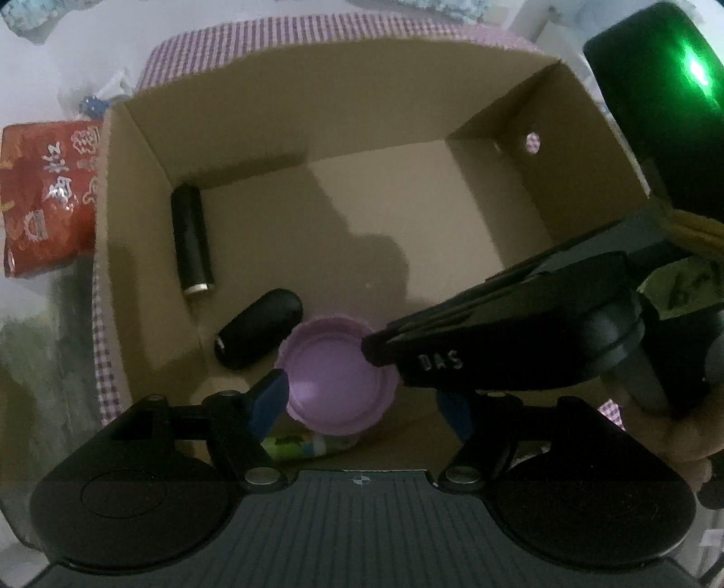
[request] What's nearer the camera in this picture, the point at (181, 463) or the point at (526, 70)? Answer in JSON.
[reply] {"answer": "point at (181, 463)"}
[request] Tell me the distance from the viewpoint to the black oval case @ (259, 334). (Unit: centimeters) Answer in JSON.
[reply] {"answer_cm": 19.4}
[request] What's the range from the camera to the green tube @ (298, 445) in centimeters? Answer in JSON.
[reply] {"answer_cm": 18.5}
[request] In terms of distance to the camera, which is greater: the black cylinder @ (192, 239) or the open cardboard box @ (135, 235)? Answer in JSON.
[reply] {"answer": "black cylinder"}
[request] Distance, the point at (181, 463) to the open cardboard box @ (135, 235) in centimeters? Answer in JSON.
[reply] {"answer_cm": 11.5}
